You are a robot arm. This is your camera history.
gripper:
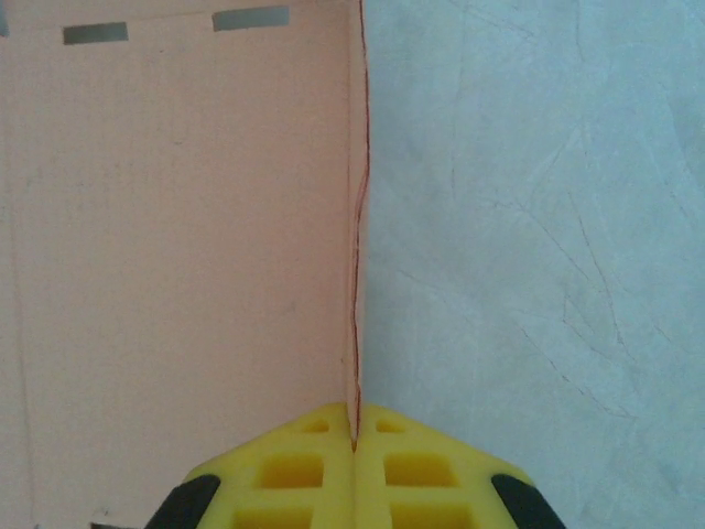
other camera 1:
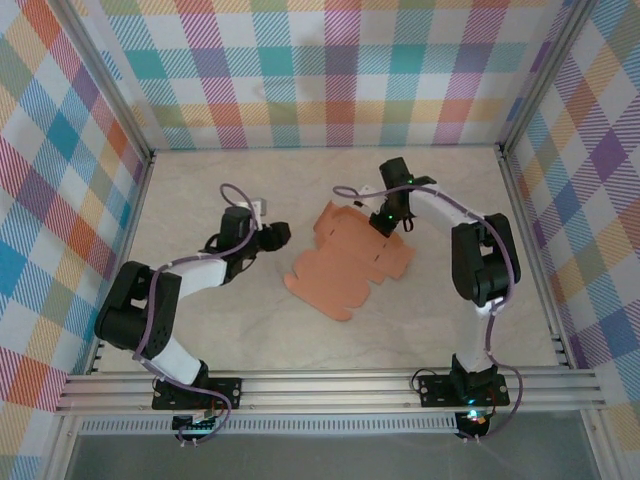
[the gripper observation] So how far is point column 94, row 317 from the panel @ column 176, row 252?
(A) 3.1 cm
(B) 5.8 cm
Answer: (A)
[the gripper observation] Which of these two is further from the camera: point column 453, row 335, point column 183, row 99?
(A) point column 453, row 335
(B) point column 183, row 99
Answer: (A)
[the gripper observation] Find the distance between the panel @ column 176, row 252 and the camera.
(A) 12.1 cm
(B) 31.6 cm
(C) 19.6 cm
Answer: (A)
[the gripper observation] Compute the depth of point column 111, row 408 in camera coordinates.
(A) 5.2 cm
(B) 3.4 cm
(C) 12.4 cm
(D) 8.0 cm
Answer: (C)
